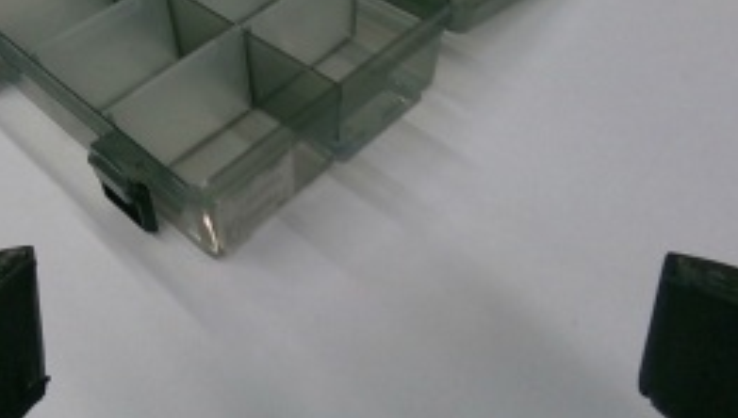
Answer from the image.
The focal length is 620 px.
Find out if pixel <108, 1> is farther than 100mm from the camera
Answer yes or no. yes
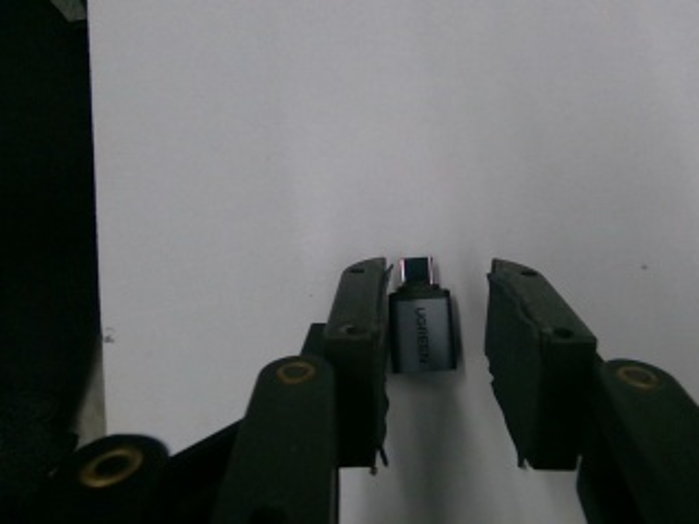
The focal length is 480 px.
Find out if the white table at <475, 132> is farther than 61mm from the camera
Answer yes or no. yes
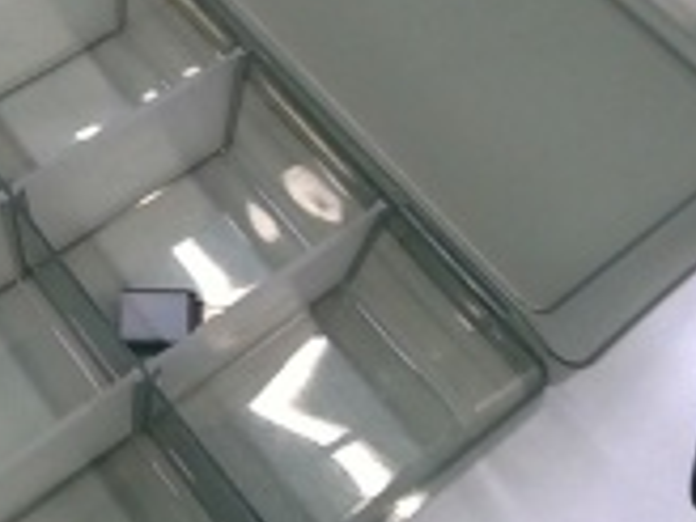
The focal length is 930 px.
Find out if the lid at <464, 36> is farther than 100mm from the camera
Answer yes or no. yes
